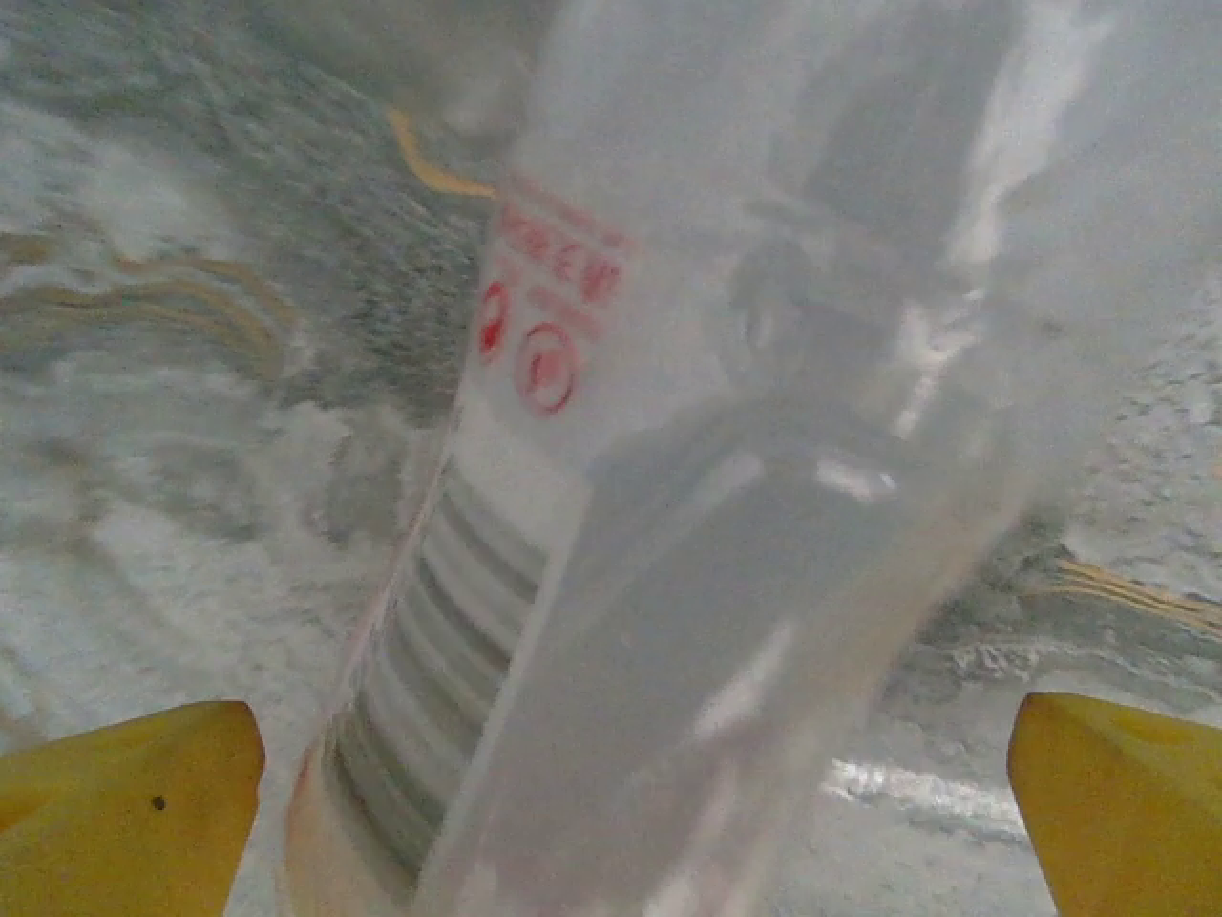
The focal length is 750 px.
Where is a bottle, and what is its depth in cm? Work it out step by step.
Pixel: (833, 268)
Edges: (467, 363), (994, 540)
Span in the image = sqrt((994 - 467)**2 + (540 - 363)**2) = 556 px
Actual span ~ 7.9 cm
Distance = focal length * actual span / span in the image = 750 * 7.9 / 556 = 10.7 cm
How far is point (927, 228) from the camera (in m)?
0.10
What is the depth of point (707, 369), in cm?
10.2
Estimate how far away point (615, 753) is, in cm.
11.1
